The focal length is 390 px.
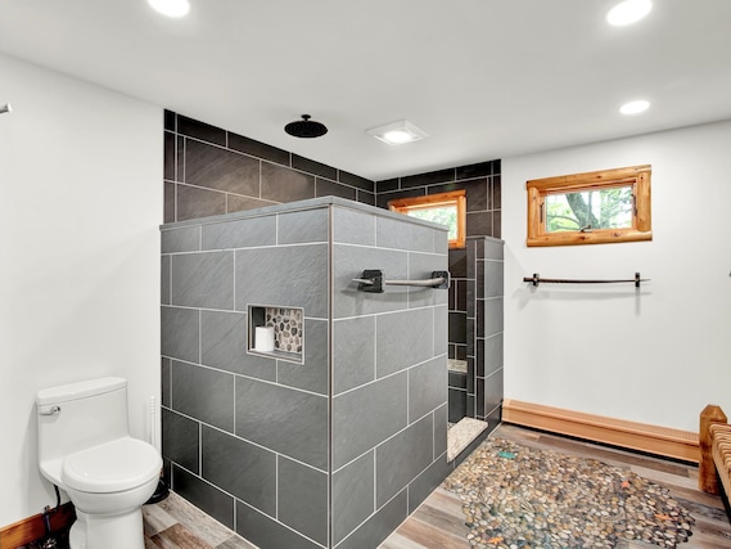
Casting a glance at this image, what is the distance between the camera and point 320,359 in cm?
166

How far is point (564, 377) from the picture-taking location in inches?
131

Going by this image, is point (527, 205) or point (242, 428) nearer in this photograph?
point (242, 428)

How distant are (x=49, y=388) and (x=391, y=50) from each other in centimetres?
246

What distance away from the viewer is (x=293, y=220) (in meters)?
1.76

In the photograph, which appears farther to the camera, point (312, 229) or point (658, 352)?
point (658, 352)

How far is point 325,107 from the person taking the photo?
2580mm

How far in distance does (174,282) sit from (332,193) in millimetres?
1951

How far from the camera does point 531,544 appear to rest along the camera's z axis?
1.93 meters

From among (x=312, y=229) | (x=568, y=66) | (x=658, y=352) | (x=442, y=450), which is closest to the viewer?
(x=312, y=229)

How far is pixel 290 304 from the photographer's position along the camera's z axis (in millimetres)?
1770

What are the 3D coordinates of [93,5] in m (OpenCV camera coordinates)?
(-1.13, -1.11, 1.59)

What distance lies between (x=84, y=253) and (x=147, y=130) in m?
0.87

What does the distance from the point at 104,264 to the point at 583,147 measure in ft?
11.9

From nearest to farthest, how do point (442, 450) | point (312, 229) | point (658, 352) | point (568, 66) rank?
point (312, 229) → point (568, 66) → point (442, 450) → point (658, 352)

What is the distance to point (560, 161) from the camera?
337cm

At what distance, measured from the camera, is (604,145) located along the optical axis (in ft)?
10.5

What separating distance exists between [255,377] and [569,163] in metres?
3.04

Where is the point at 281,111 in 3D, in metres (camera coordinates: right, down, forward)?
(-0.57, -1.10, 2.62)

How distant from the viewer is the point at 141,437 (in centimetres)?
241

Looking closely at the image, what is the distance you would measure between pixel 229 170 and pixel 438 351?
2.03 m

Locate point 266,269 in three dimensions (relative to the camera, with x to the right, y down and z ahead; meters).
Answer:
(-0.48, -0.02, 1.86)

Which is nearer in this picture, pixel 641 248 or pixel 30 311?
pixel 30 311
